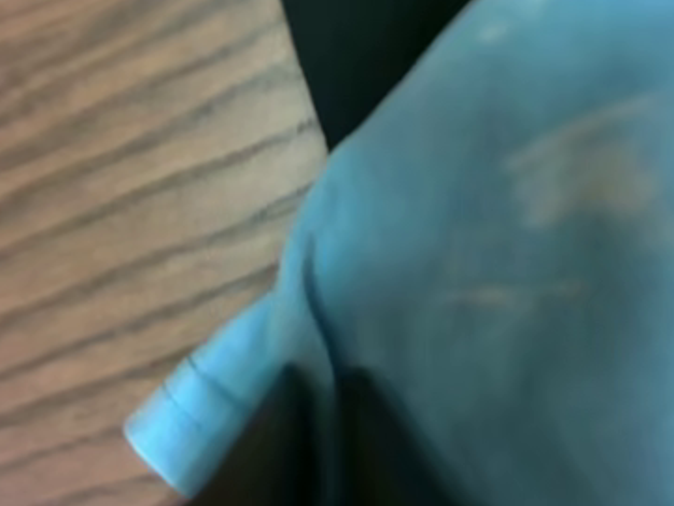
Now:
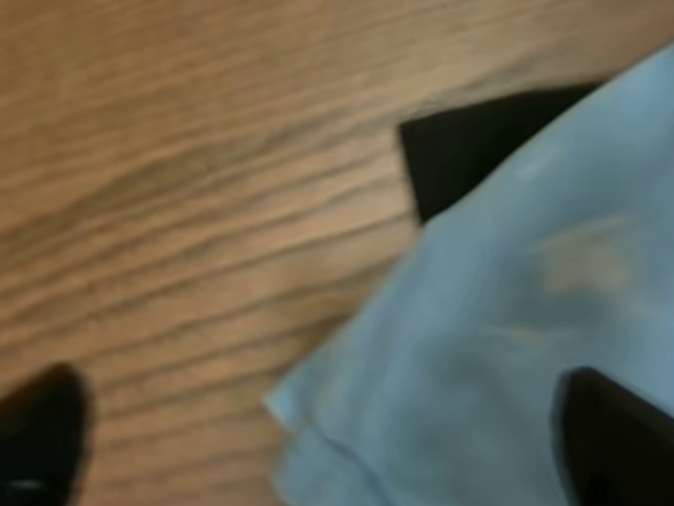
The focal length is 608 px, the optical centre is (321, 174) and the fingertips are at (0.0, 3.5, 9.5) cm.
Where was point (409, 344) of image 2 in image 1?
[325, 323]
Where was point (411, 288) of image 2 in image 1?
[319, 243]
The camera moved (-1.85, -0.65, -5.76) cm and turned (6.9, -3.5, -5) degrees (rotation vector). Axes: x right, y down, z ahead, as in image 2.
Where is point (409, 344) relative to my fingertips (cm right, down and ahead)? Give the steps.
Match in image 1: (325, 323)
Lens distortion: small
Corrected for the turn = (325, 323) rotated by (-6.9, 3.5, 5) degrees = (346, 405)
Disparity in x = 346 − 409 = -63 px
Pixels from centre = 346 − 321 = 25 px
Depth = (focal length × move right − pixels from centre × move ahead) / disparity = (608 × (-1.85) − 25 × (-5.76)) / (-63) = (-1124.8 − (-144)) / (-63) = -980.8 / (-63) = 15.6 cm
Right of the camera = (x − centre x) × depth / focal length = (409 − 321) × 15.6 / 608 = 2.3 cm
Down from the camera = (y − centre y) × depth / focal length = (344 − 174) × 15.6 / 608 = 4.4 cm
Offset = (right, down, depth) − fingertips = (2.3, 4.4, 15.6) − (0.0, 3.5, 9.5) = (2.3, 0.9, 6.1) cm
Is that point where the fingertips would close? no
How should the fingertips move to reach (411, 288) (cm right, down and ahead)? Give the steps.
Match in image 1: (319, 243)
Lens distortion: small
Corrected for the turn = (319, 243) rotated by (-6.9, 3.5, 5) degrees = (347, 320)
Disparity in x = 347 − 411 = -64 px
Pixels from centre = 347 − 321 = 26 px
Depth = (focal length × move right − pixels from centre × move ahead) / disparity = (608 × (-1.85) − 26 × (-5.76)) / (-64) = (-1124.8 − (-149.76)) / (-64) = -975.04 / (-64) = 15.2 cm
Right of the camera = (x − centre x) × depth / focal length = (411 − 321) × 15.2 / 608 = 2.2 cm
Down from the camera = (y − centre y) × depth / focal length = (288 − 174) × 15.2 / 608 = 2.9 cm
Offset = (right, down, depth) − fingertips = (2.2, 2.9, 15.2) − (0.0, 3.5, 9.5) = (2.2, -0.6, 5.7) cm
Is that point where the fingertips would close? no
